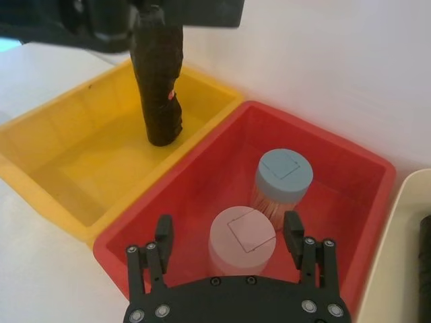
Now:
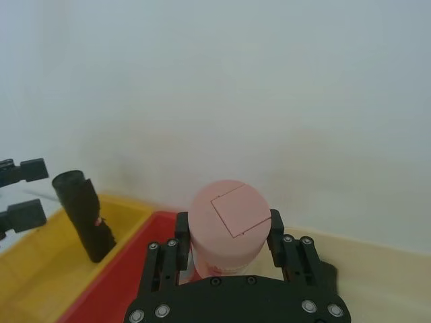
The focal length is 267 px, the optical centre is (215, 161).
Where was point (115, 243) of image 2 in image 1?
[182, 128]
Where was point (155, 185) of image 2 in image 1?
[255, 63]
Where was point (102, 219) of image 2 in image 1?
[175, 94]
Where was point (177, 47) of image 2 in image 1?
out of view
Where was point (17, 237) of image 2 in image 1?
[58, 90]
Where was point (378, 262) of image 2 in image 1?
out of view
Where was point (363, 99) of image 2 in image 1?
out of view
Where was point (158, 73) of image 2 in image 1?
out of view
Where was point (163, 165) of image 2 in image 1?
[284, 33]
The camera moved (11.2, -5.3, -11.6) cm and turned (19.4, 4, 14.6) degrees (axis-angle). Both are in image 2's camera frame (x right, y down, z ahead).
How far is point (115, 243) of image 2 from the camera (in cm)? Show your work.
In image 1: (182, 128)
Lens distortion: small
Without the rotation = (182, 128) rotated by (-19.4, -4, -14.6) degrees = (166, 231)
Parallax in x = 166 - 115 = 51 px
Pixels from centre = 166 - 215 = -49 px
Depth = (focal length * move right - pixels from centre * move ahead) / parallax = (267 * 11.2 - (-49) * (-11.6)) / 51 = (2990.4 - 568.4) / 51 = 2422 / 51 = 47.5 cm
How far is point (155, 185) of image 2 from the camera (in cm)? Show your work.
In image 1: (255, 63)
Lens distortion: small
Without the rotation = (255, 63) rotated by (-19.4, -4, -14.6) degrees = (221, 153)
Parallax in x = 221 - 155 = 66 px
Pixels from centre = 221 - 215 = 6 px
Depth = (focal length * move right - pixels from centre * move ahead) / parallax = (267 * 11.2 - 6 * (-11.6)) / 66 = (2990.4 - (-69.6)) / 66 = 3060 / 66 = 46.4 cm
